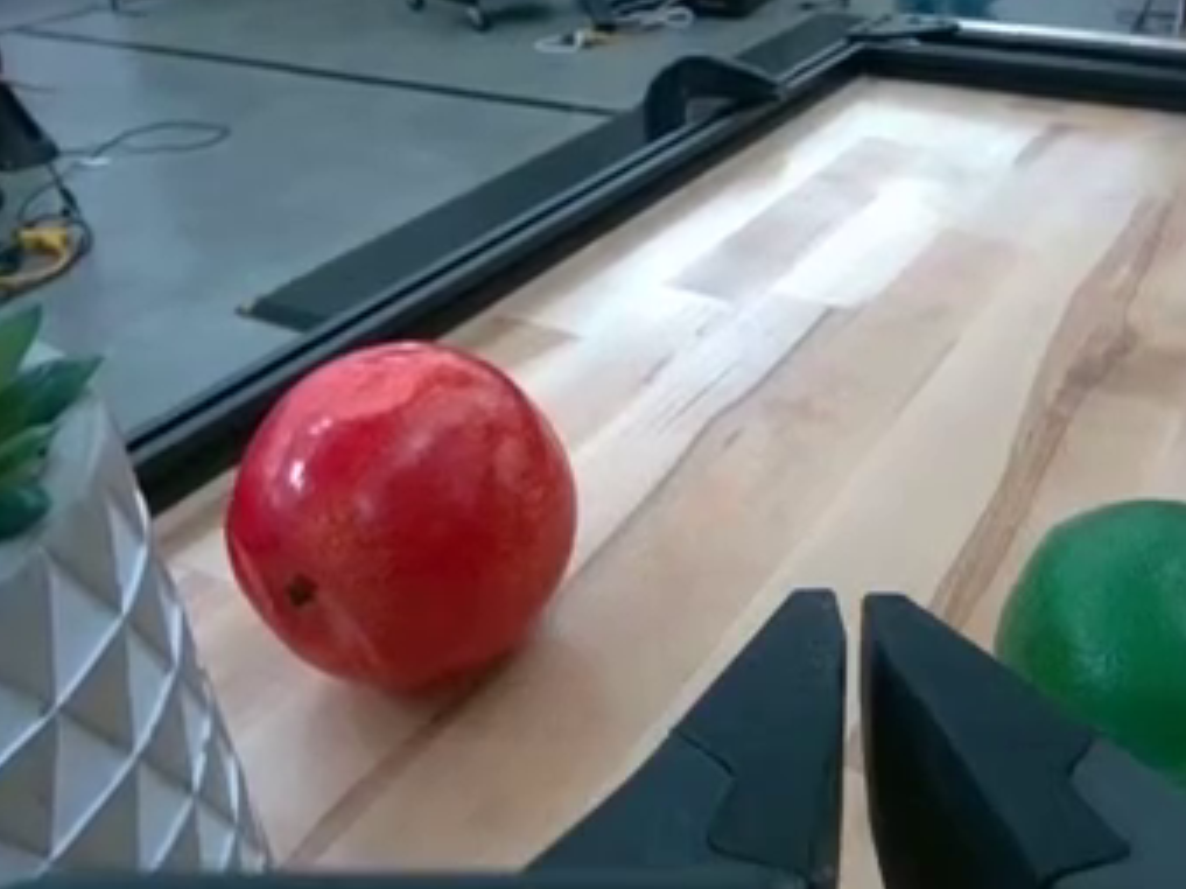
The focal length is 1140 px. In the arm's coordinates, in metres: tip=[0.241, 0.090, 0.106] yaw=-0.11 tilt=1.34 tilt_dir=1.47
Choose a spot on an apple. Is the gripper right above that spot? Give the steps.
Apple: pixel (400, 509)
Where the gripper would land: below the image
Gap right in the image: about -0.088 m
Gap up in the image: about 0.118 m
Image right, in the arm's axes = (cos(yaw), sin(yaw)) = (cos(-0.11), sin(-0.11)) = (0.994, -0.110)
Image up, in the arm's axes = (-sin(yaw), cos(yaw)) = (0.110, 0.994)
Move = gap right * image right + gap up * image up = -0.088 * (0.994, -0.110) + 0.118 * (0.110, 0.994) = (-0.074, 0.127) m
Goal = tip + move = (0.241, 0.090) + (-0.074, 0.127) = (0.167, 0.217) m
Distance to move = sqrt((-0.074)^2 + 0.127^2) = 0.147 m
Lined up (within 0.02 m)? 0.147 >= 0.02, so no
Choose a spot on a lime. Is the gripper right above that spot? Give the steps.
Lime: pixel (1170, 663)
Where the gripper would land: below the image
Gap right in the image: about 0.066 m
Gap up in the image: about 0.072 m
Image right, in the arm's axes = (cos(yaw), sin(yaw)) = (cos(-0.11), sin(-0.11)) = (0.994, -0.110)
Image up, in the arm's axes = (-sin(yaw), cos(yaw)) = (0.110, 0.994)
Move = gap right * image right + gap up * image up = 0.066 * (0.994, -0.110) + 0.072 * (0.110, 0.994) = (0.074, 0.064) m
Goal = tip + move = (0.241, 0.090) + (0.074, 0.064) = (0.315, 0.154) m
Distance to move = sqrt(0.074^2 + 0.064^2) = 0.098 m
Lined up (within 0.02 m)? 0.098 >= 0.02, so no
